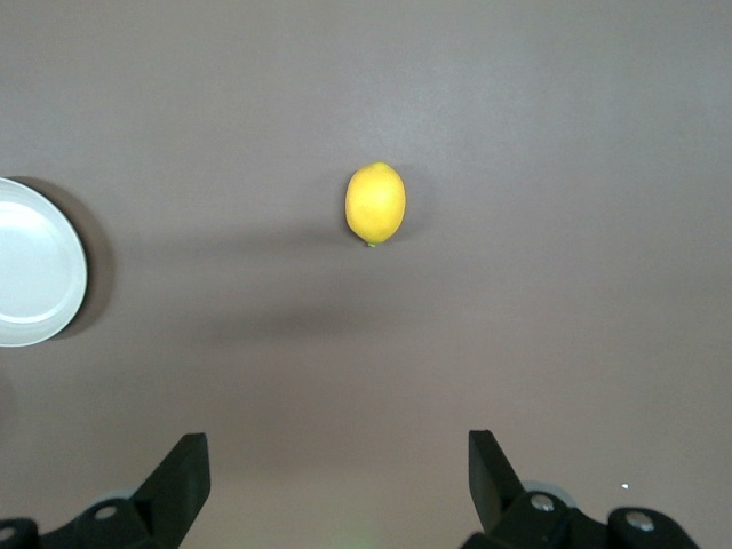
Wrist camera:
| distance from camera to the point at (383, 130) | 49 centimeters |
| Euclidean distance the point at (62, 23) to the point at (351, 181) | 35 centimeters |
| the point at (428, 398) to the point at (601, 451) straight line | 25 centimeters |
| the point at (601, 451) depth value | 58 centimeters |
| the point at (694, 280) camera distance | 53 centimeters |
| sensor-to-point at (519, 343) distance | 55 centimeters |
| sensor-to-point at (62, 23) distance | 47 centimeters |
